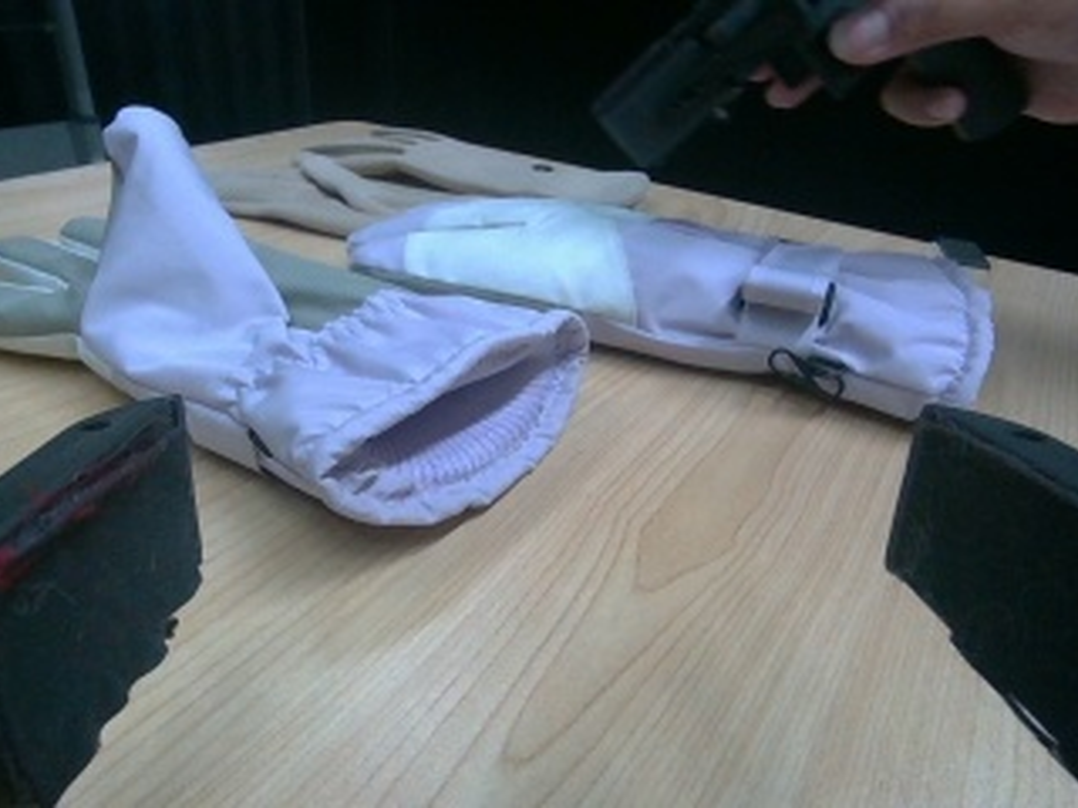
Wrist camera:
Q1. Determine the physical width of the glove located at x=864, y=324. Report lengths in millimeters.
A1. 52 mm

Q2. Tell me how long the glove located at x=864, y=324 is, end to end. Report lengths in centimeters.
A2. 23.8 cm

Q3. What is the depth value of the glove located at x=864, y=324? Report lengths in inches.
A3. 9.6 in

